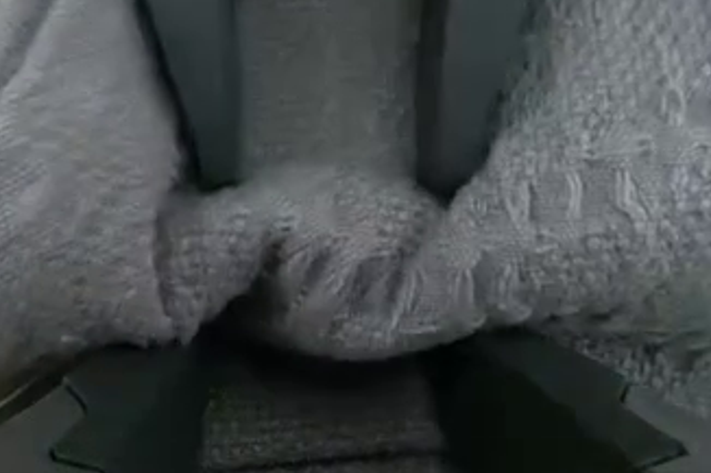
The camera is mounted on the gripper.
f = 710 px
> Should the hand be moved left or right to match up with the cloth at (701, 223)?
Confirmed: right.
